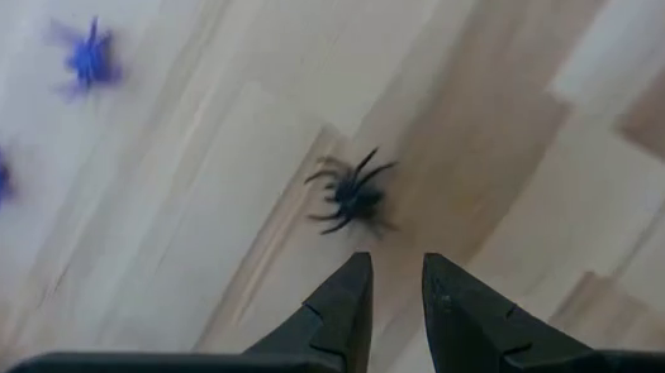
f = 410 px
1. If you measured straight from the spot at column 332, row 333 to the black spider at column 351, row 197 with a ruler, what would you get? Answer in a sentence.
I'd say 8.2 centimeters.
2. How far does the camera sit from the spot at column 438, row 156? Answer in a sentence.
That's 13.5 centimeters.
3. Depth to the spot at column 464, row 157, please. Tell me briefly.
Depth: 13.2 centimeters.
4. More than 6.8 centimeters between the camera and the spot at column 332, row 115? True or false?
True
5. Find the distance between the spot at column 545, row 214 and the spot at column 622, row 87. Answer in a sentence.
It comes to 4.5 centimeters.
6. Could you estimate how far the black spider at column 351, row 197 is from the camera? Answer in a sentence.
The black spider at column 351, row 197 sits about 14.3 centimeters away.
